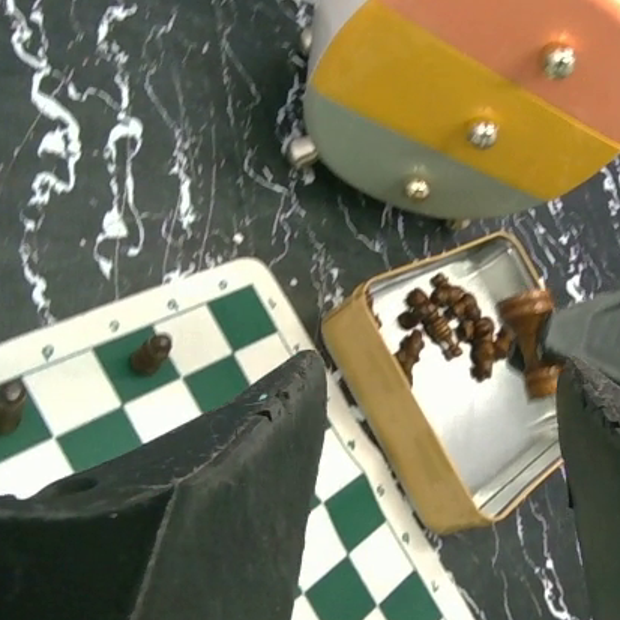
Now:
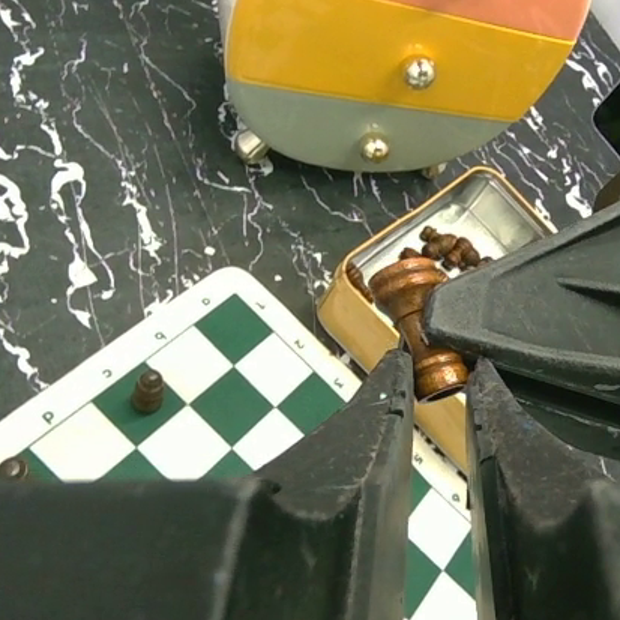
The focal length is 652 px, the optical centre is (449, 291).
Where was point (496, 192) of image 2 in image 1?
[510, 260]
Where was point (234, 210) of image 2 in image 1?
[270, 208]
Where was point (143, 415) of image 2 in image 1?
[137, 375]
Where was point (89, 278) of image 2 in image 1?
[121, 231]
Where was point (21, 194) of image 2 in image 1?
[80, 134]
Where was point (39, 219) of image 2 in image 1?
[90, 163]
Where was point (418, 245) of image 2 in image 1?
[428, 289]
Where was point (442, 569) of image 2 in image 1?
[377, 604]
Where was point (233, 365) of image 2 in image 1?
[232, 352]
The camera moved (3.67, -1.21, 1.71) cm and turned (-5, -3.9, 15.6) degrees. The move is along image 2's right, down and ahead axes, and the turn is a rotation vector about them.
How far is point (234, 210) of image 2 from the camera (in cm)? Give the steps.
Match in image 1: (270, 208)
Lens distortion: small
Corrected for the turn = (270, 208) rotated by (5, 3.9, -15.6) degrees = (291, 197)
Disparity in x = 291 - 234 = 57 px
Pixels from centre = 291 - 449 = -158 px
Depth = (focal length · move right - pixels from centre · move ahead) / disparity = (652 · 3.67 - (-158) · 1.71) / 57 = (2392.84 - (-270.18)) / 57 = 2663.02 / 57 = 46.7 cm
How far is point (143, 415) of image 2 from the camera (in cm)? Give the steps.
Match in image 1: (137, 375)
Lens distortion: small
Corrected for the turn = (137, 375) rotated by (5, 3.9, -15.6) degrees = (218, 388)
Disparity in x = 218 - 143 = 75 px
Pixels from centre = 218 - 449 = -231 px
Depth = (focal length · move right - pixels from centre · move ahead) / disparity = (652 · 3.67 - (-231) · 1.71) / 75 = (2392.84 - (-395.01)) / 75 = 2787.85 / 75 = 37.2 cm
